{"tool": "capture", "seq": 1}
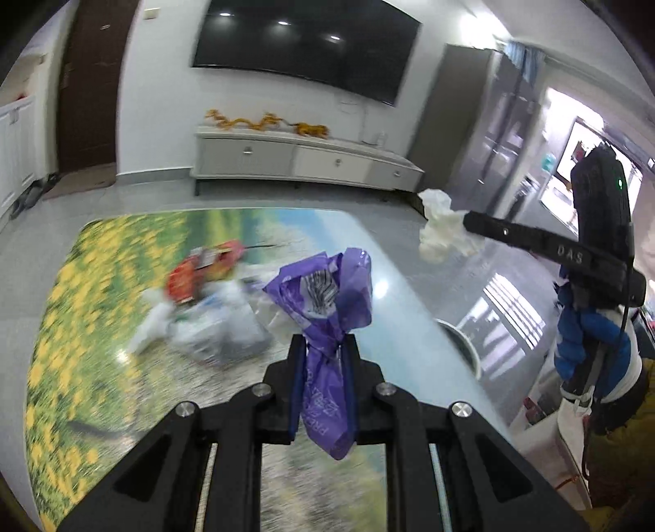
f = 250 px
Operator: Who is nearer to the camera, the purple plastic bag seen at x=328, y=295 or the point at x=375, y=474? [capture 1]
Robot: The purple plastic bag seen at x=328, y=295 is in front.
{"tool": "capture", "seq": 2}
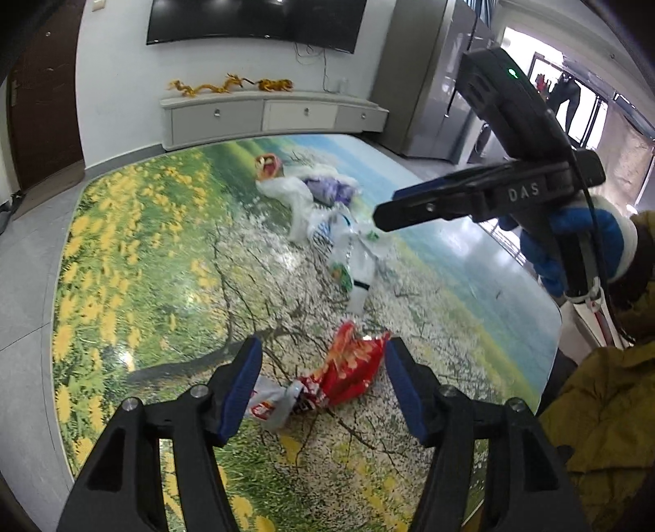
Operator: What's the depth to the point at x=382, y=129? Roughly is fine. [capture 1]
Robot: 188 cm or so.
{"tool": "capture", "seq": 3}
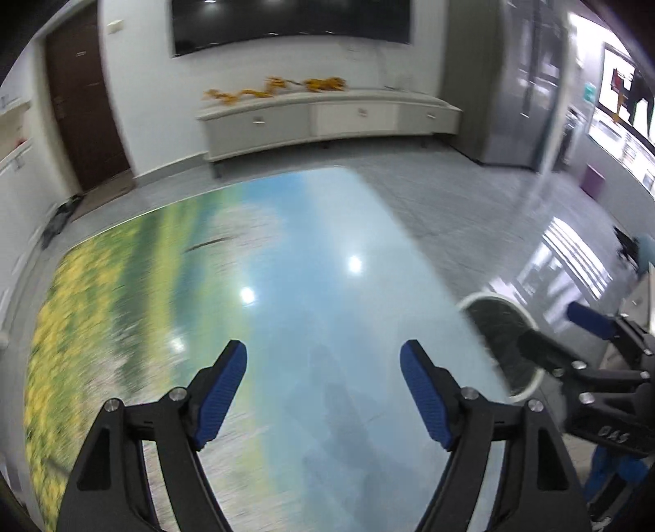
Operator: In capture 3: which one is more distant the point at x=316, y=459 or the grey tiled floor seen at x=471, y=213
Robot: The grey tiled floor seen at x=471, y=213 lies farther out.
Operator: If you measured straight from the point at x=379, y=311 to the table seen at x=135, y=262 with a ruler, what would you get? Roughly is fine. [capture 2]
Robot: I get 23 cm.
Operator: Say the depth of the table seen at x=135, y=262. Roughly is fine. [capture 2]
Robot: Estimated at 19 cm.
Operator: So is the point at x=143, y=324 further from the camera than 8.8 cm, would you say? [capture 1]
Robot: Yes.
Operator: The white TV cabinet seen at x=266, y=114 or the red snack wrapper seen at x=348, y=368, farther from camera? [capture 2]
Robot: The white TV cabinet sits farther back.
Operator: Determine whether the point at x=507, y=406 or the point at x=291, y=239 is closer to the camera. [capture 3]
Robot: the point at x=507, y=406
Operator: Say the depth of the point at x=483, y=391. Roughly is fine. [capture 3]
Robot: The depth is 16 cm.
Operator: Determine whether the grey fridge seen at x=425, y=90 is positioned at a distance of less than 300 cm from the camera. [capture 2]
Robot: Yes.
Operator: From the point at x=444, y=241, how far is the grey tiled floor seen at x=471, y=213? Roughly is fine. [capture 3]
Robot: approx 34 cm
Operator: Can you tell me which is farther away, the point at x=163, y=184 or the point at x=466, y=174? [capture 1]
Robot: The point at x=466, y=174, it's more distant.
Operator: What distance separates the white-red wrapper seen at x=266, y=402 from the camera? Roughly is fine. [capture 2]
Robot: Estimated at 12 cm.
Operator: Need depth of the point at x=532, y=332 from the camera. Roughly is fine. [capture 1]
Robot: It's 127 cm away.
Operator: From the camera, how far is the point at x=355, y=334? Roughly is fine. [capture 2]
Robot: 19 cm.
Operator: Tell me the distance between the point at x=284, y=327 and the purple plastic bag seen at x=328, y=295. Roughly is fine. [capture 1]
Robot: I'd say 3 cm.
